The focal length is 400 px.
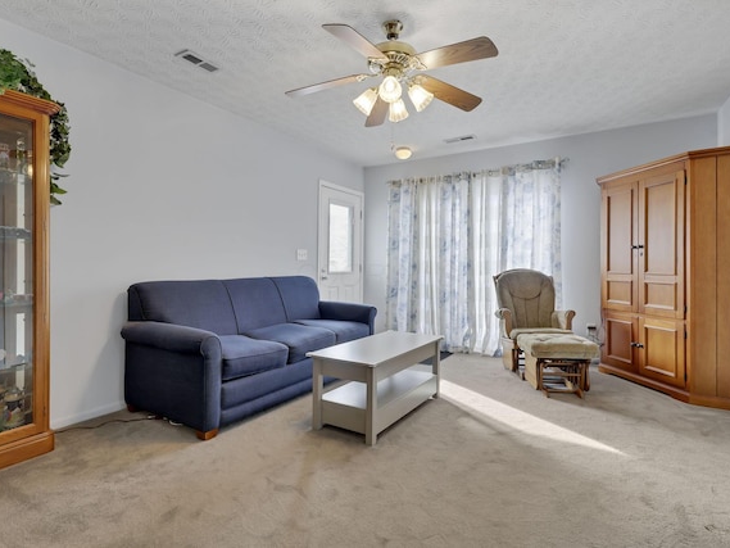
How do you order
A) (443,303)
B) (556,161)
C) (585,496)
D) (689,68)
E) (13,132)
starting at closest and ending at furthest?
(585,496)
(13,132)
(689,68)
(556,161)
(443,303)

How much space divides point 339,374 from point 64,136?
2.30m

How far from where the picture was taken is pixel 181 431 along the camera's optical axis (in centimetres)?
267

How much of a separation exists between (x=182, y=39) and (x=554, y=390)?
3.91 meters

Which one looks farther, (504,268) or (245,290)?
(504,268)

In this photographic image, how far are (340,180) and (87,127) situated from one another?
313 cm

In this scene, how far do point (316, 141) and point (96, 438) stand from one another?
364 cm

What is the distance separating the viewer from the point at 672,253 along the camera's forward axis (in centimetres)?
332

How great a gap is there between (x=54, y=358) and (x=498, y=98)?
4.01 meters

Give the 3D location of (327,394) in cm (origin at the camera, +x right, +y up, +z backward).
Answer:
(-26, -86, -283)

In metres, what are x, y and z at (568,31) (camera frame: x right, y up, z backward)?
(1.30, 1.55, -2.49)

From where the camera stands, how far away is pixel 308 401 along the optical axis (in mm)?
3278

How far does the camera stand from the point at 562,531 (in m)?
1.64

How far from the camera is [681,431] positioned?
262 centimetres

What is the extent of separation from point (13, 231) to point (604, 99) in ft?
14.8

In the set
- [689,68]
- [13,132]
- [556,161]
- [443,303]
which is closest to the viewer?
[13,132]

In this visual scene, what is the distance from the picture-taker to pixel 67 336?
9.13 feet

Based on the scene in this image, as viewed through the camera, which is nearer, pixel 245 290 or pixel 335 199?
pixel 245 290

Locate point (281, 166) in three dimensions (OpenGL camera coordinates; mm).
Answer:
(-948, 1231, -4548)

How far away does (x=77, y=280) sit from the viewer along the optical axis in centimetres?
282

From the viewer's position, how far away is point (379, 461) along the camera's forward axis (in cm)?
225

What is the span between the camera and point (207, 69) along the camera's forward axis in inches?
120

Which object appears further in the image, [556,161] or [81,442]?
[556,161]
